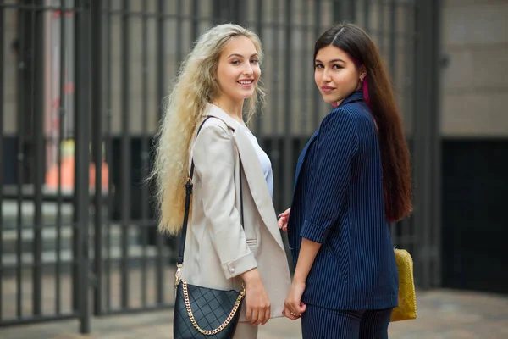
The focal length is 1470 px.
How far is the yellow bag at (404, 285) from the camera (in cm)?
533.0
